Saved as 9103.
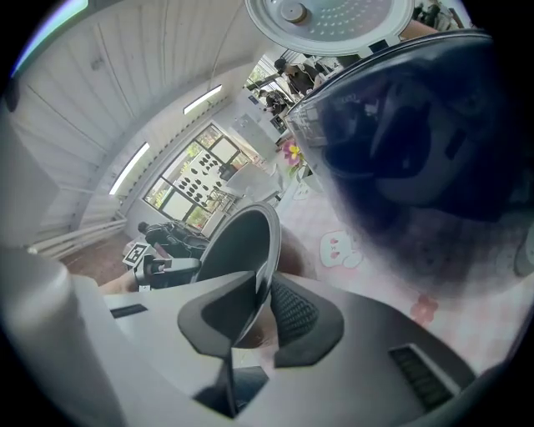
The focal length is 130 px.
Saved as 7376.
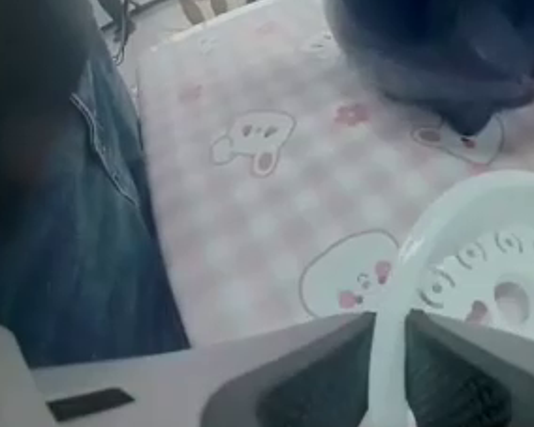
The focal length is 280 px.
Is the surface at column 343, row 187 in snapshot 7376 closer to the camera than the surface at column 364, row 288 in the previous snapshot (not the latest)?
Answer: no
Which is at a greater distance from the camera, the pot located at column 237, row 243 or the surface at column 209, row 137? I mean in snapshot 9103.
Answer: the surface at column 209, row 137
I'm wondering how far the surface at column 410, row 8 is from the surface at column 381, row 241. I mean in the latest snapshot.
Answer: 0.168 m
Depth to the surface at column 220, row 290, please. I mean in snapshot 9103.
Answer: 0.068 m
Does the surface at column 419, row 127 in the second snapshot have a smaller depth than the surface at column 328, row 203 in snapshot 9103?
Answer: yes
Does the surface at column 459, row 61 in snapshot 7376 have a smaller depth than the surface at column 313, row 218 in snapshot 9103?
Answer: yes
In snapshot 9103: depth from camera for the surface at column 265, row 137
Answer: 4.241 m
